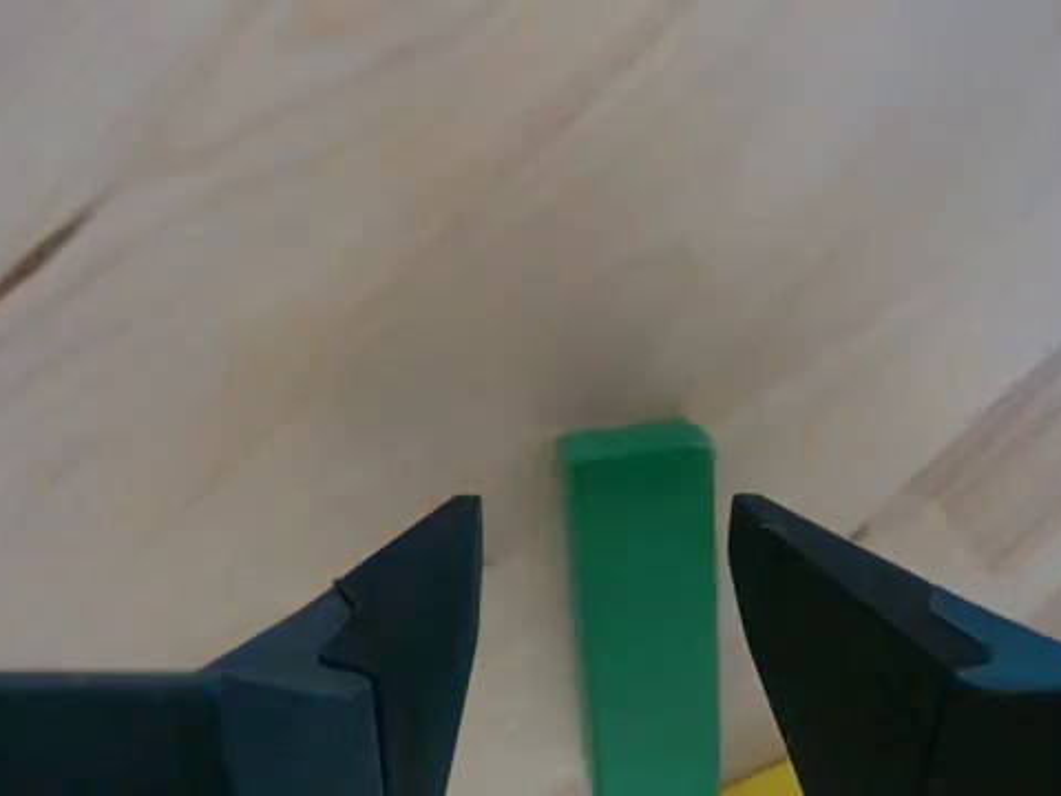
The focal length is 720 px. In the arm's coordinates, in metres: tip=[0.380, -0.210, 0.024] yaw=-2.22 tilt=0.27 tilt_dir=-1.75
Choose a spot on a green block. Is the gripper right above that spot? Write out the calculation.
Green block: pixel (637, 580)
Where the gripper would land: (570, 500)
Gap right in the image ≈ 0.013 m
Gap up in the image ≈ -0.017 m
Image right, in the arm's axes = (cos(yaw), sin(yaw)) = (cos(-2.22), sin(-2.22)) = (-0.605, -0.797)
Image up, in the arm's axes = (-sin(yaw), cos(yaw)) = (0.797, -0.605)
Move = gap right * image right + gap up * image up = 0.013 * (-0.605, -0.797) + (-0.017) * (0.797, -0.605) = (-0.021, 0.000) m
Target = tip + move = (0.380, -0.210) + (-0.021, 0.000) = (0.359, -0.210) m
Length of the move = sqrt((-0.021)^2 + 0.000^2) = 0.021 m
Lined up (within 0.02 m)? 0.021 >= 0.02, so no
